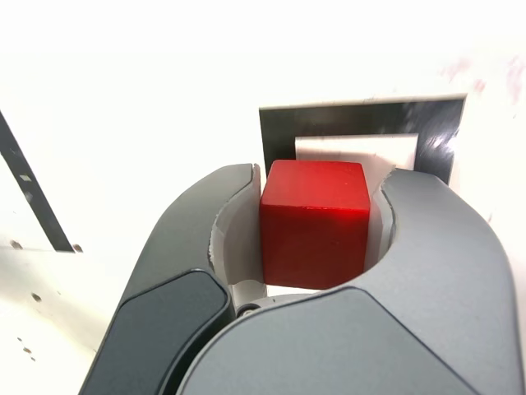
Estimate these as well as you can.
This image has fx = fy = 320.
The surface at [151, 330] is 13.0 cm above the table.
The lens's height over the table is 16.5 cm.
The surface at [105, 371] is 13.8 cm above the table.
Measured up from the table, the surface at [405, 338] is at 12.7 cm.
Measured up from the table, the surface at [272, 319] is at 12.6 cm.
